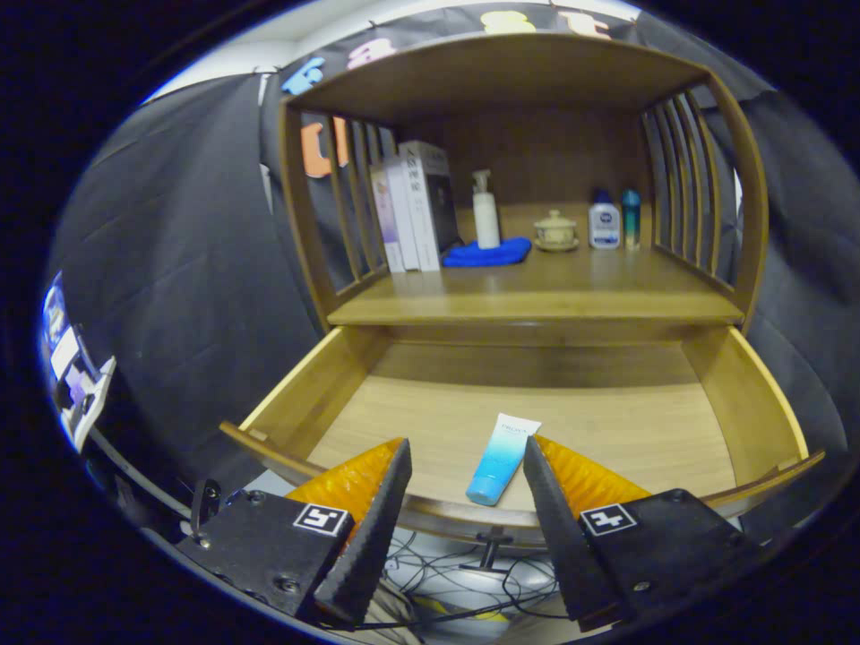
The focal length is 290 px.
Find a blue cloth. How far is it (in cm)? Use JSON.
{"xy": [467, 256], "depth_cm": 51.5}
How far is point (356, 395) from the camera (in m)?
0.395
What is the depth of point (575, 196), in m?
0.500
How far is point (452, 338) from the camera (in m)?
0.488
